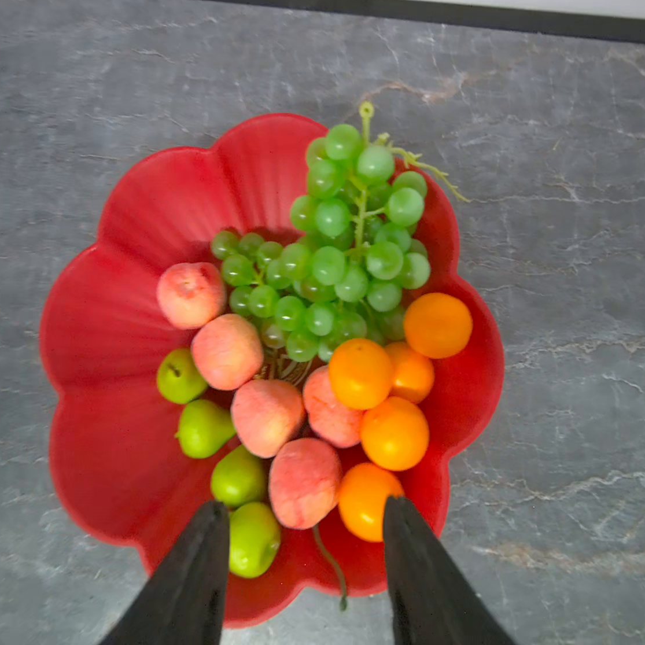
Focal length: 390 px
Give me the side offset to the red fruit bowl at pixel (120, 311), measured from the fingertips. -> 12.1 cm to the left.
depth of the red fruit bowl at pixel (120, 311) -> About 25.3 cm.
